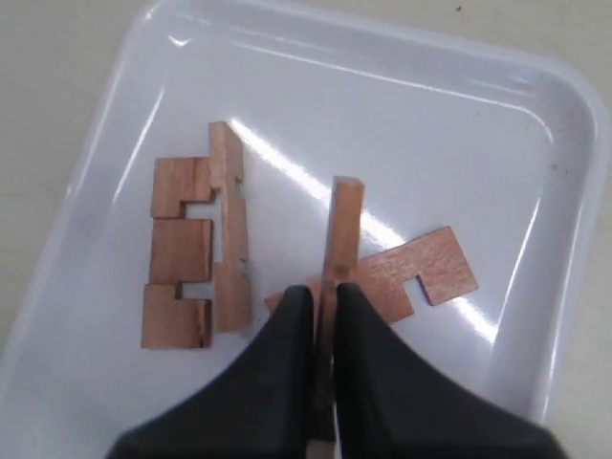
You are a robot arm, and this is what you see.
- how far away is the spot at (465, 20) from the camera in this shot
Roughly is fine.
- Its depth is about 20 centimeters.
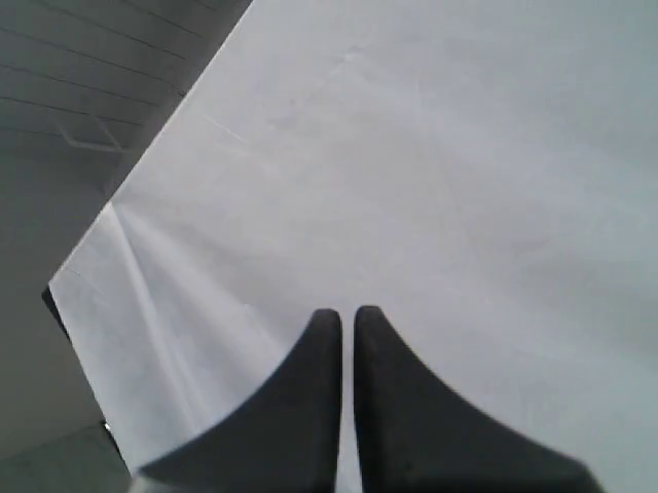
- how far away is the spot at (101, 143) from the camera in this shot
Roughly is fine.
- Its depth is about 222 centimeters.
